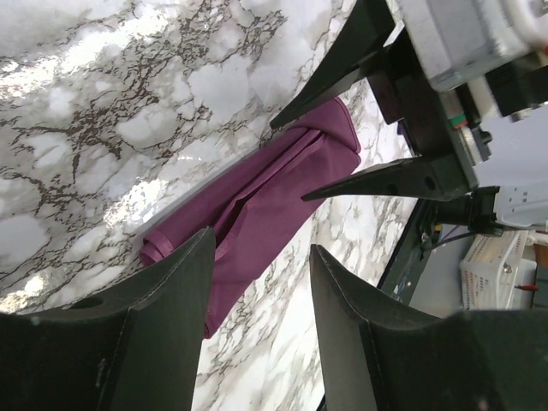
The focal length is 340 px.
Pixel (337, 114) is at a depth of 0.32 metres.
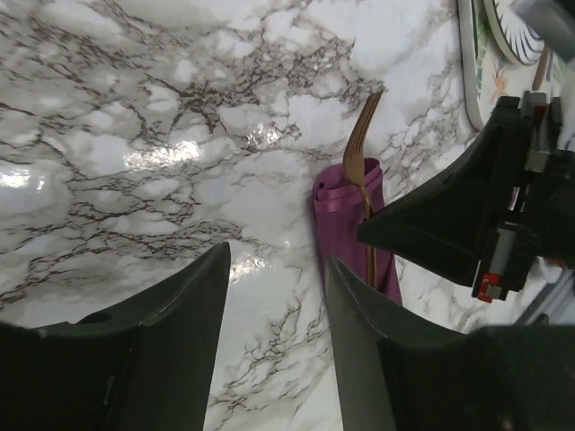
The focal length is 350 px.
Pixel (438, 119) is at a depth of 0.40 metres.
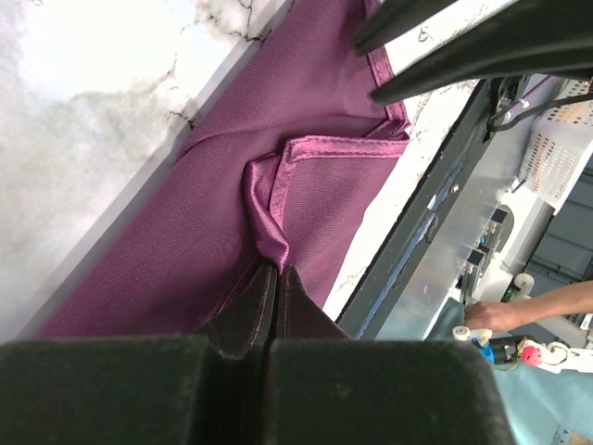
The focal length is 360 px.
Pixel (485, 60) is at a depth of 0.08 metres.
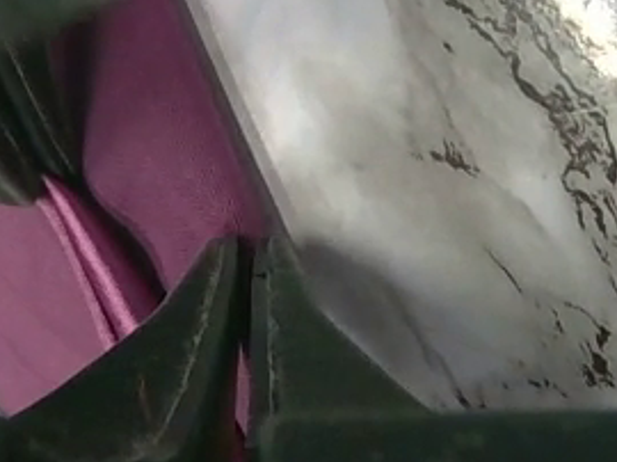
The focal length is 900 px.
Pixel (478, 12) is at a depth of 0.12 metres.
